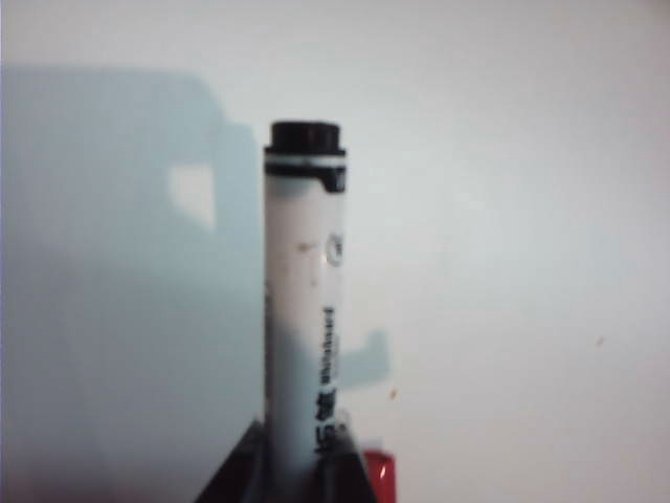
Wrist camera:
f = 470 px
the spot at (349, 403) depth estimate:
18.2 cm
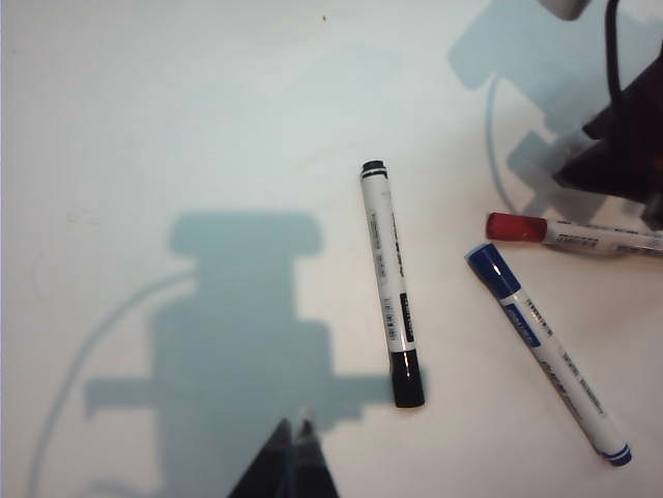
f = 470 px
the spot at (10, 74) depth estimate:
29.2 cm
